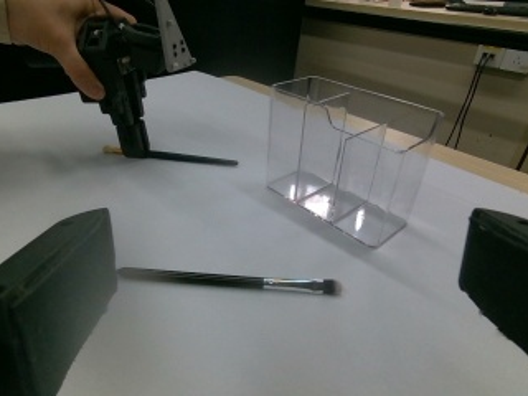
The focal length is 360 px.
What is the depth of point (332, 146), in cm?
27.4
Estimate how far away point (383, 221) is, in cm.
26.8
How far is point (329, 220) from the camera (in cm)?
30.5
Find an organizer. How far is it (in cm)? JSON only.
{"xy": [350, 136], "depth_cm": 25.8}
